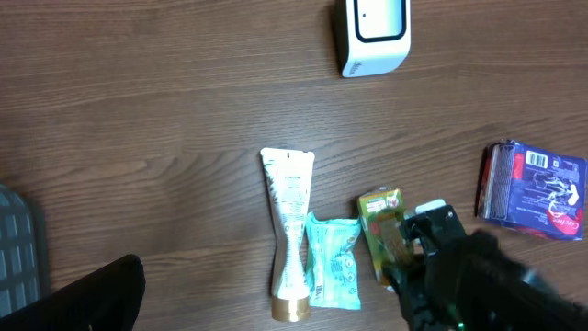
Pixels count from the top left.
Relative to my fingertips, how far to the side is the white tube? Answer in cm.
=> 1.1 to the left
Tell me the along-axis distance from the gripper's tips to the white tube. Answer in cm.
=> 28.1
